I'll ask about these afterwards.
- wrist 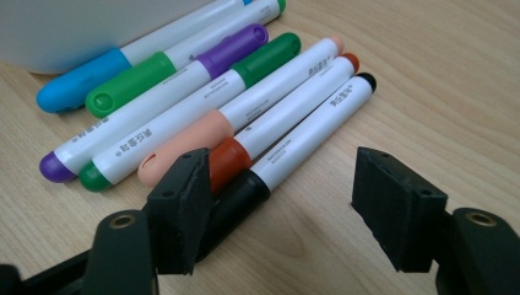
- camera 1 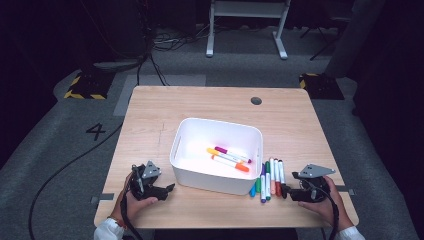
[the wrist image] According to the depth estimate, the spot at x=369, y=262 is 12 cm from the camera.
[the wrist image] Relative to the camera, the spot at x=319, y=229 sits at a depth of 13 cm.
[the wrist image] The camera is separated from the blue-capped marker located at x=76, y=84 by 13 cm.
